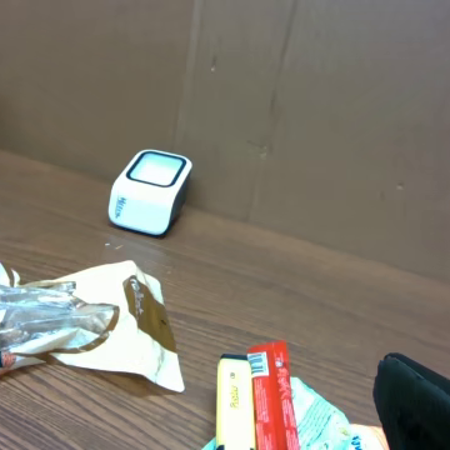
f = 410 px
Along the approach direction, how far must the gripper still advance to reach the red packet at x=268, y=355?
182 millimeters
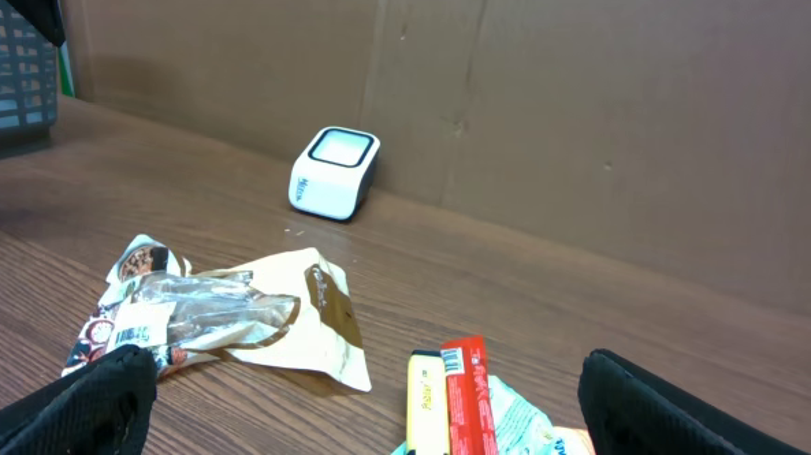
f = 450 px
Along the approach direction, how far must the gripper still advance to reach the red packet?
116 millimeters
